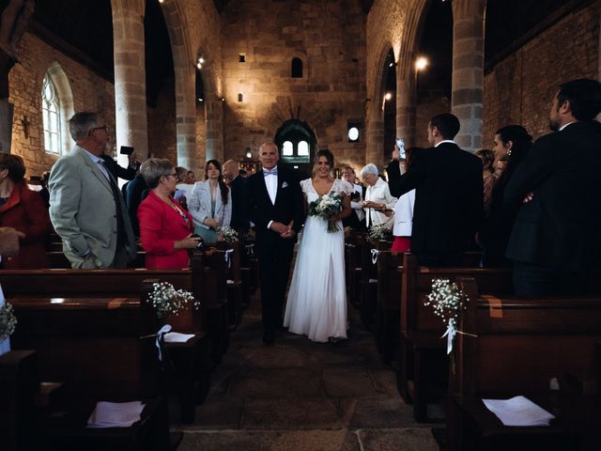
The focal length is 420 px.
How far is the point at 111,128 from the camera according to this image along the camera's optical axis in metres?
15.3

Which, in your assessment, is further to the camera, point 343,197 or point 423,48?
point 423,48

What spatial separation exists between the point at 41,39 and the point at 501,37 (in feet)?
43.9

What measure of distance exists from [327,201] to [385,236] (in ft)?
4.39

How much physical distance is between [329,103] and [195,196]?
12.8 meters

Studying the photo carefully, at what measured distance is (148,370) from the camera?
5.70 ft

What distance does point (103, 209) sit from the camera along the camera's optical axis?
2.83 metres

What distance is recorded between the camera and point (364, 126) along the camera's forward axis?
55.5 feet

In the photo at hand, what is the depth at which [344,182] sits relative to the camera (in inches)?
160

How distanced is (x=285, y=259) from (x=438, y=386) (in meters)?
1.79

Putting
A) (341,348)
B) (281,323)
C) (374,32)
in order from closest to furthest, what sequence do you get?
(341,348) → (281,323) → (374,32)

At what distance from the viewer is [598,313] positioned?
1.69 meters

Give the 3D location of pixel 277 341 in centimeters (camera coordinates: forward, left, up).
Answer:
(383, 21, -105)

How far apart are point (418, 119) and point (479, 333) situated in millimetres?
19178

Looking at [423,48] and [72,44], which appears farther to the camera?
[423,48]

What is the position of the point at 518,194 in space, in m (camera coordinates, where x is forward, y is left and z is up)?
(2.08, -1.07, 0.15)

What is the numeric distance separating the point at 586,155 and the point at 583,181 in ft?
0.40

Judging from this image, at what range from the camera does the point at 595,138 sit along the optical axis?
1.98 meters

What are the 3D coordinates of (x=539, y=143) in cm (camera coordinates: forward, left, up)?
(204, -115, 39)

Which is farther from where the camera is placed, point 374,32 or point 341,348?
point 374,32

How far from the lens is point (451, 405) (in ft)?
6.00

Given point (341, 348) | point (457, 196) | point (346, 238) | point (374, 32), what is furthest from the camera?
point (374, 32)

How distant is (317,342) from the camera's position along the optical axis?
12.5 ft
